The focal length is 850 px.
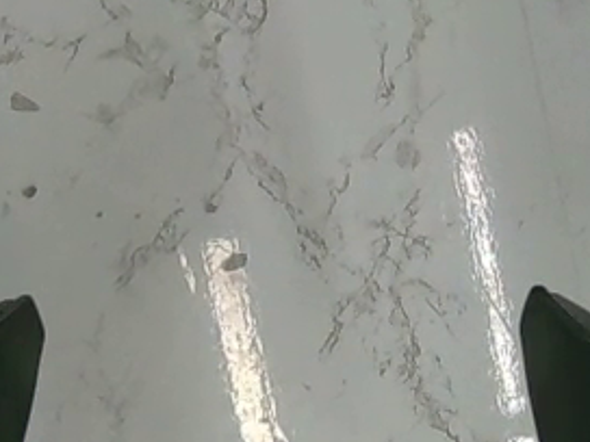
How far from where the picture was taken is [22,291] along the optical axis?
318mm

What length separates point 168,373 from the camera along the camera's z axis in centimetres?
33.8

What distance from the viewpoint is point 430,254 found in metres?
0.384

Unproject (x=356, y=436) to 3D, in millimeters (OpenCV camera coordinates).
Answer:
(26, 93, 368)

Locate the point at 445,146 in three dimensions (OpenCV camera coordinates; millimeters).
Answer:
(69, -34, 389)

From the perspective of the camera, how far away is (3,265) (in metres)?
0.316

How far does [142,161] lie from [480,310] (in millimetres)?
169

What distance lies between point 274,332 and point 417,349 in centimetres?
6.9

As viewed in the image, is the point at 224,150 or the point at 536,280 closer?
the point at 224,150

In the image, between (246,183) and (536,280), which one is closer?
(246,183)

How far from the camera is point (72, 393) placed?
12.76 inches

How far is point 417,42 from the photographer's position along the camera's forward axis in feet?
1.265

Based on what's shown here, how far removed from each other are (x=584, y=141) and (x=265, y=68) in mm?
168

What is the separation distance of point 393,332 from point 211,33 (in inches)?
5.94

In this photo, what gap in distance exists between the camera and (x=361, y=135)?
37.3 centimetres

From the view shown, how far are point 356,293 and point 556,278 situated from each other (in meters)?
0.106

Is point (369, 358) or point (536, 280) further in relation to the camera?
point (536, 280)

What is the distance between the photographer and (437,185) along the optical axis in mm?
387

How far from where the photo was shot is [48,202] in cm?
32.3

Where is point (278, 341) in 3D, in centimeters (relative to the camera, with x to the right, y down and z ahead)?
(-0.7, 5.0, 35.6)

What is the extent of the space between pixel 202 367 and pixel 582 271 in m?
0.194
